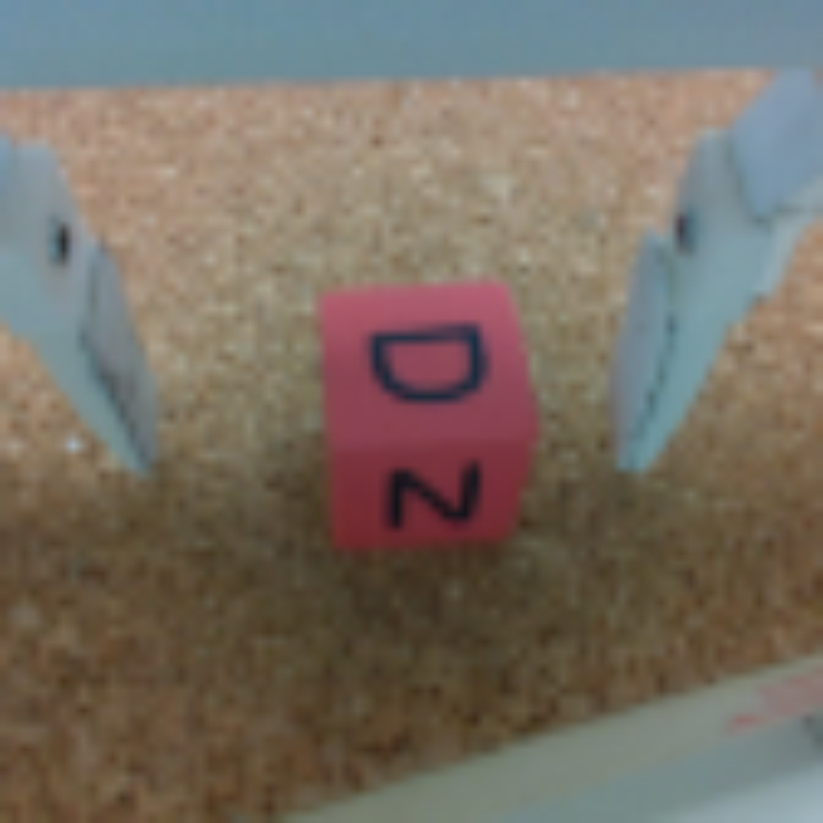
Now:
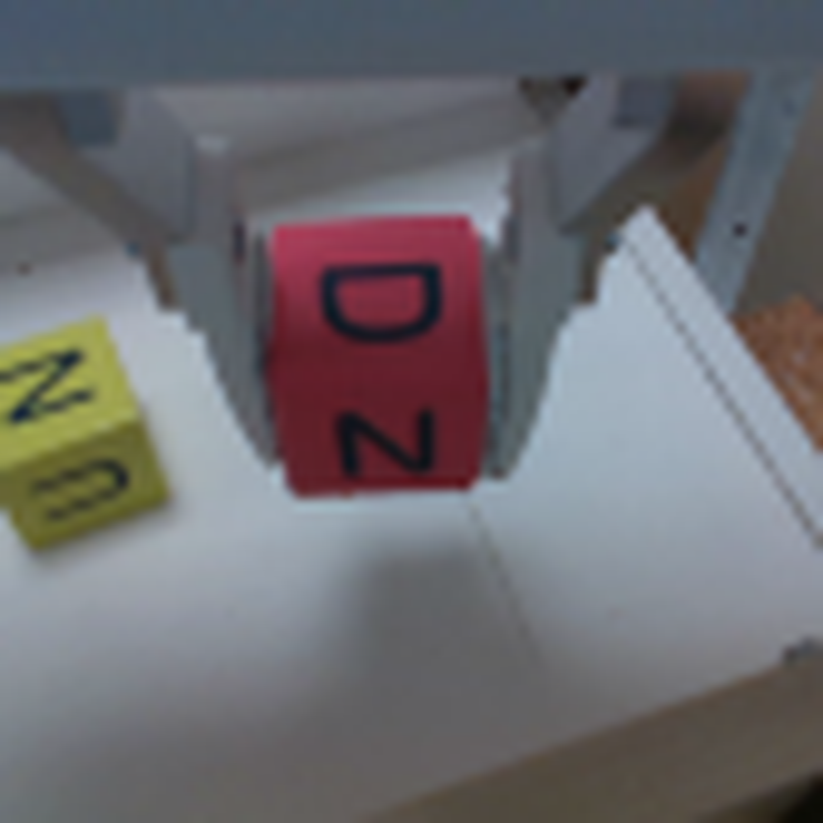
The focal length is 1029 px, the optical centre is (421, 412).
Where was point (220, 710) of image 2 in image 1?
out of view
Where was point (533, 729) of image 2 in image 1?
out of view
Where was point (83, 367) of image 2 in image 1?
out of view
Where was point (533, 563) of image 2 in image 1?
out of view
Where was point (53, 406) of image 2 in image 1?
out of view
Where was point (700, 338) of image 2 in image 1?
out of view
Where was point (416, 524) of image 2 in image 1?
out of view
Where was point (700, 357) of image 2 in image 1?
out of view
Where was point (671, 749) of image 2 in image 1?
out of view
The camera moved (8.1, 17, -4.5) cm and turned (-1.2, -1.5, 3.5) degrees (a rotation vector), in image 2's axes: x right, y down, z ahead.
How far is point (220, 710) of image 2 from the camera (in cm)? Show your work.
In image 1: out of view, so can't triangulate
Depth by eye ≈ 22.2 cm
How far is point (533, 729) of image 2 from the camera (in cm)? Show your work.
In image 1: out of view, so can't triangulate
Depth by eye ≈ 21.7 cm
